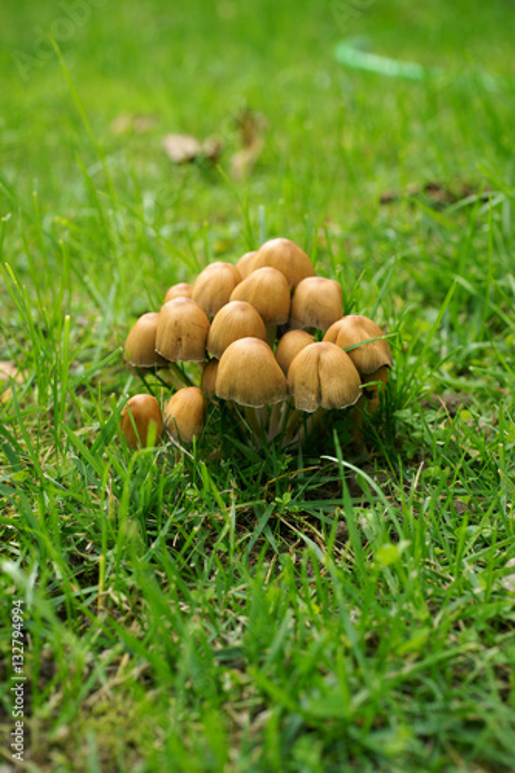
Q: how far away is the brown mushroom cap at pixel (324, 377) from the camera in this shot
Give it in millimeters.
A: About 329 millimeters.
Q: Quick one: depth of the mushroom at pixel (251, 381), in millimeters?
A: 329 millimeters, roughly.
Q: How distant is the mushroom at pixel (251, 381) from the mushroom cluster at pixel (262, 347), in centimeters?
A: The distance is about 1.3 centimeters.
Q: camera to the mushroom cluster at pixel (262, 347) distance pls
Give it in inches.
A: Its depth is about 13.0 inches.
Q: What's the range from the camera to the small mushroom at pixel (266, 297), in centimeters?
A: 34.9 centimeters, roughly.
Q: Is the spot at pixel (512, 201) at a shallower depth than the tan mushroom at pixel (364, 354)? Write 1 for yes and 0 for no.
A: 0
